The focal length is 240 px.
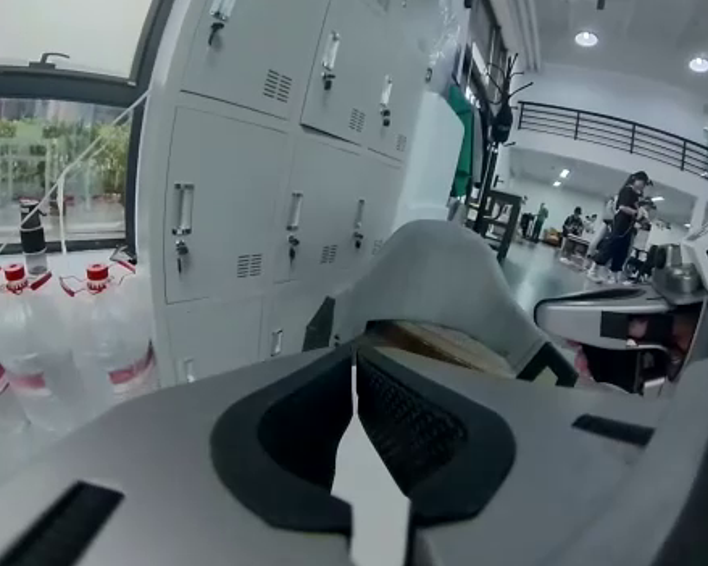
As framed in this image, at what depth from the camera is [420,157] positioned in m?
0.942

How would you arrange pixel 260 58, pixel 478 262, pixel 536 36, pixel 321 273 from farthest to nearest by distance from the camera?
pixel 536 36, pixel 321 273, pixel 478 262, pixel 260 58

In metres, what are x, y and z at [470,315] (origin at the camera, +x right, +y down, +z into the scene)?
(0.300, 0.092, 0.612)

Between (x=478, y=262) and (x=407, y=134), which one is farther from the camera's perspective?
(x=407, y=134)

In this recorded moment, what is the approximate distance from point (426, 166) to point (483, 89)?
3.728 metres

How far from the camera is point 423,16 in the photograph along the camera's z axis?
613 mm

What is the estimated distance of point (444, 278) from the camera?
2.053 feet

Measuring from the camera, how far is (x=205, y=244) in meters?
0.496

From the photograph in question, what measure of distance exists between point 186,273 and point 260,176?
0.930 feet

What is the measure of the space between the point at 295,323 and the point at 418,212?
71.7cm

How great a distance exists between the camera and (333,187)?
0.707 meters

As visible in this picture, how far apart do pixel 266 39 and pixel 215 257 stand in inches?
20.31

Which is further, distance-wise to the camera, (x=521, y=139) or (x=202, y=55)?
(x=521, y=139)

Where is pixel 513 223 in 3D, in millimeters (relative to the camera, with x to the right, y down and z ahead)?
(1642, -549, 2181)

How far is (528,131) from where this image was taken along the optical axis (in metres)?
4.497

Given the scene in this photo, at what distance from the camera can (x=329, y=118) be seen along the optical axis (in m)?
0.572

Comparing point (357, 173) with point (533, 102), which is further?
point (533, 102)

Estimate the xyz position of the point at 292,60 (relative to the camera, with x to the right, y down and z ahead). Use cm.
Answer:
(-14.8, -51.3, 41.1)

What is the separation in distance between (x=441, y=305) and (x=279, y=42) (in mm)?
767

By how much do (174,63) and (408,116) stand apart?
0.851m

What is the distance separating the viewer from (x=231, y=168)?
0.456 m

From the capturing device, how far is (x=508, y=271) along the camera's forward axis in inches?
91.81

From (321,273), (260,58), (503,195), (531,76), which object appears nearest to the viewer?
(260,58)
